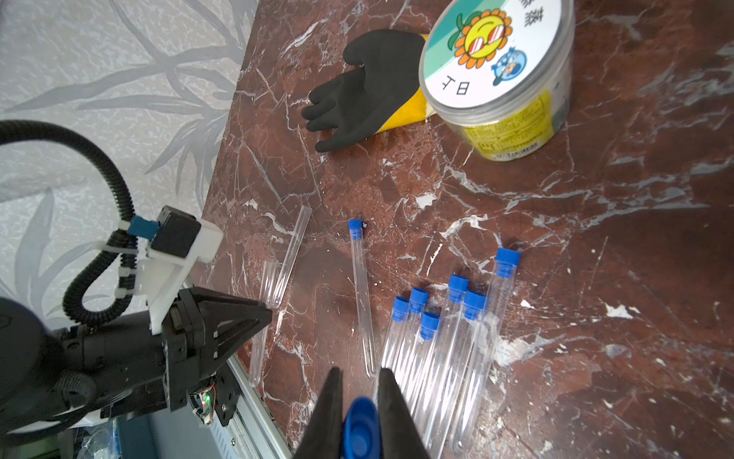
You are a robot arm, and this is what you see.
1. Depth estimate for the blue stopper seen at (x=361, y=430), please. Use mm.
Approximately 72 mm
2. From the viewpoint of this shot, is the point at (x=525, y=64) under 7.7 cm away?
No
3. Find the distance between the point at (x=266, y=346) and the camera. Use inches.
Approximately 15.6 in
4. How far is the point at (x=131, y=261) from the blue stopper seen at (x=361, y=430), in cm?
Approximately 22.0 cm
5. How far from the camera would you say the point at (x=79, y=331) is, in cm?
Approximately 19.6 cm
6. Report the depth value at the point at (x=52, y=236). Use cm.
Approximately 50.9 cm
